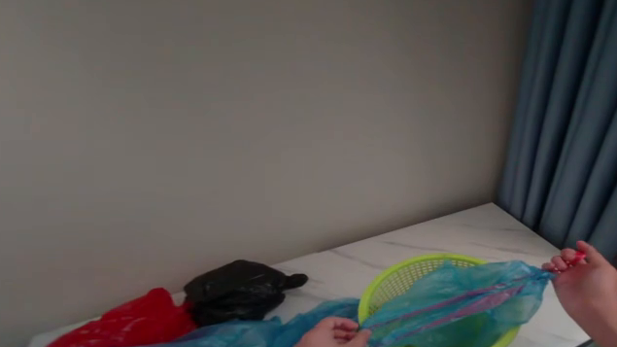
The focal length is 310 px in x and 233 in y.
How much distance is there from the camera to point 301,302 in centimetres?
73.4

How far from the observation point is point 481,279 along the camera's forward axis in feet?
1.26

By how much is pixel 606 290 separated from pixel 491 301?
0.472ft

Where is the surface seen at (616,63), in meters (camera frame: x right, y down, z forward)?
(0.464, -0.250, 0.409)

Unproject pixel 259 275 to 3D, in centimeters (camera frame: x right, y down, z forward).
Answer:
(-11.1, 29.6, 73.3)

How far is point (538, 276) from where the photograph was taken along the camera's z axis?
11.84 inches

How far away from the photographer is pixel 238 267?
764 mm

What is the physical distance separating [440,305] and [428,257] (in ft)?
0.49

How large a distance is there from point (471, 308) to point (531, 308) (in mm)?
88

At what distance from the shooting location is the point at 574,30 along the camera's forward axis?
47.0 cm

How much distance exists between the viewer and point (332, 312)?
635 millimetres

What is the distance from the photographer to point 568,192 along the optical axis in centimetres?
57.6

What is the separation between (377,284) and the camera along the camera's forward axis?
18.96 inches

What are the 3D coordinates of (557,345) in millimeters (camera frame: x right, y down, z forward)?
(444, 434, 391)

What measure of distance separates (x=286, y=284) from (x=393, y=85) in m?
0.66

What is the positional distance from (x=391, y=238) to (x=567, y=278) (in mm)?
570

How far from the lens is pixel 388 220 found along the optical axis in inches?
32.02
